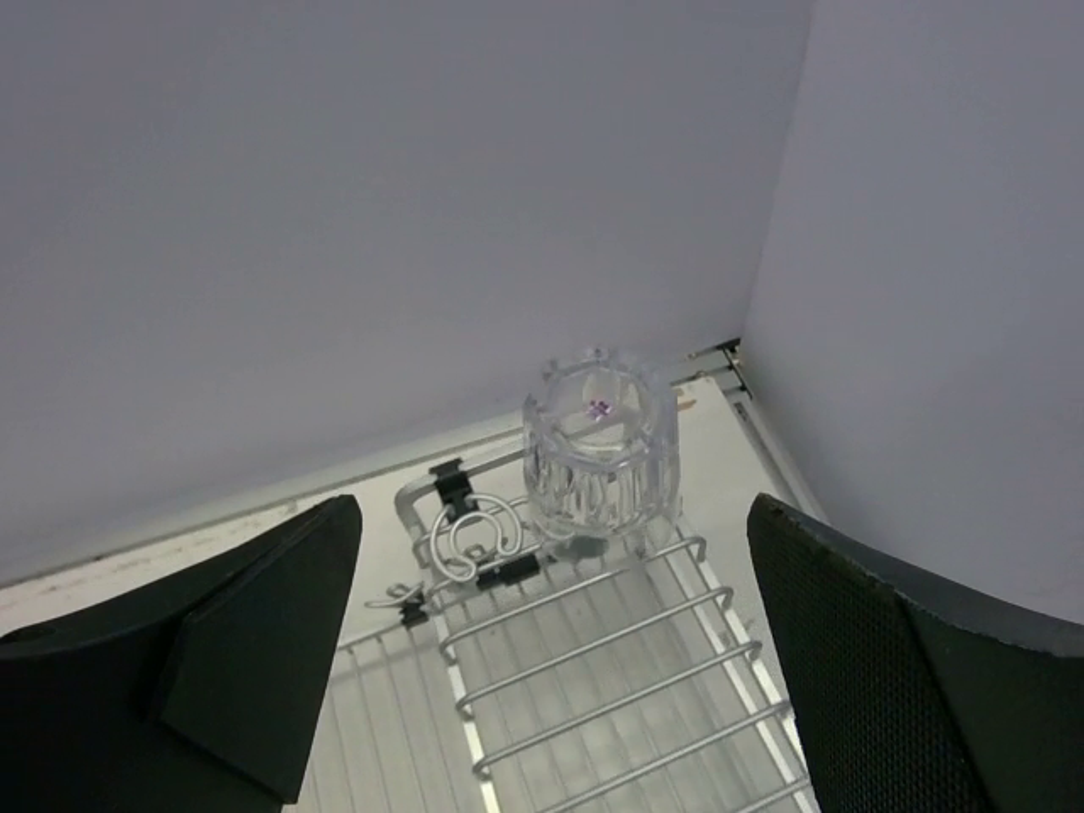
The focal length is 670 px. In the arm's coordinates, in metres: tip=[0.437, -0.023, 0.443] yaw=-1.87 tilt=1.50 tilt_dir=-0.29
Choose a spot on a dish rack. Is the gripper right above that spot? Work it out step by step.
Dish rack: pixel (581, 678)
Where the gripper would land: (609, 771)
Error right in the image ≈ -0.019 m
Error up in the image ≈ 0.069 m
Image right, in the arm's axes = (cos(yaw), sin(yaw)) = (cos(-1.87), sin(-1.87)) = (-0.295, -0.956)
Image up, in the arm's axes = (-sin(yaw), cos(yaw)) = (0.956, -0.295)
Move = error right × image right + error up × image up = -0.019 × (-0.295, -0.956) + 0.069 × (0.956, -0.295) = (0.072, -0.002) m
Goal = tip + move = (0.437, -0.023) + (0.072, -0.002) = (0.509, -0.025) m
Length of the move = √(0.072² + (-0.002)²) = 0.072 m
Lined up (within 0.02 m)? 0.072 ≥ 0.02, so no
